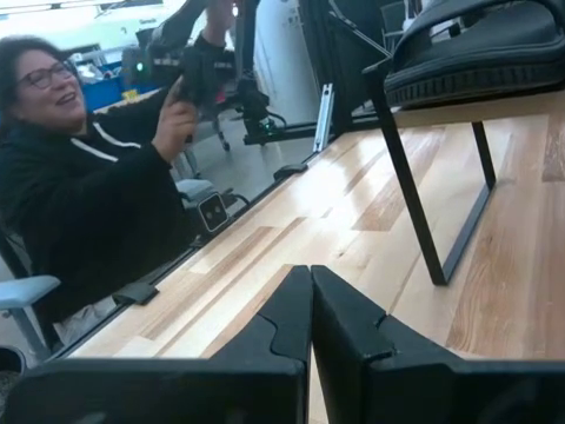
> Please tell me whether the point at x=192, y=368 or the point at x=553, y=227 is farther from the camera.
point at x=553, y=227
> So how far is the point at x=192, y=368 from the point at x=320, y=197? I need it in m. Number only.
0.516
> Which is farther out, the point at x=246, y=194 or the point at x=320, y=197?
point at x=246, y=194
> How much distance separates the camera from the point at x=245, y=121? I need it in m. Number only.
0.981
> between the point at x=467, y=203 and the point at x=489, y=401 which is further from camera
point at x=467, y=203
> How far is the point at x=489, y=401 from the point at x=467, y=203? I need it in m. Number only.
0.425
> how far between the point at x=246, y=194 and the point at x=553, y=227
I need it in m. Number only.
0.422
